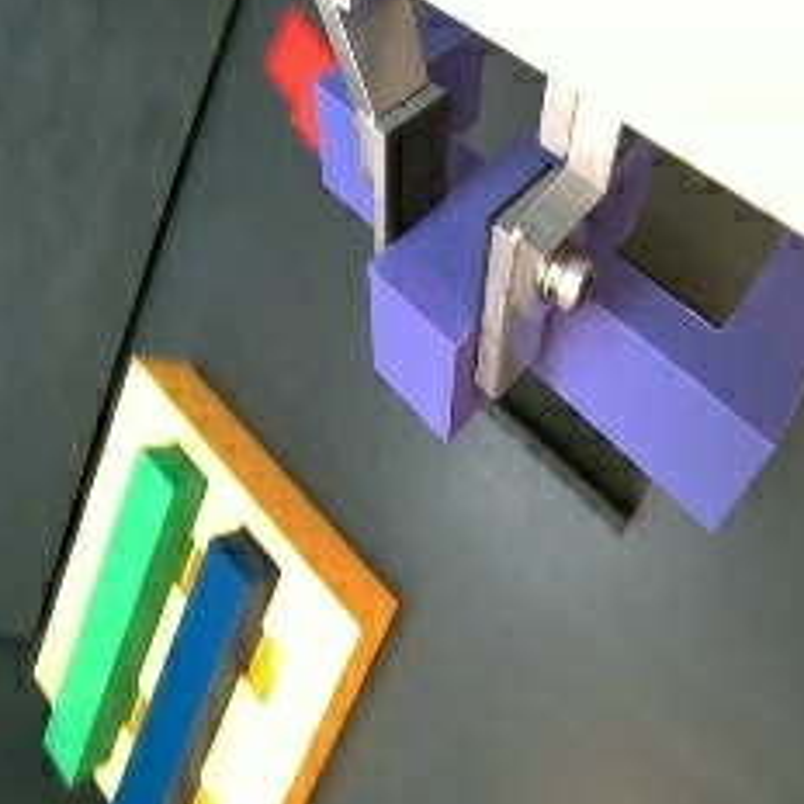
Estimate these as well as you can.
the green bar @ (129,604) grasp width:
45 millimetres
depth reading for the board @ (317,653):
331 millimetres
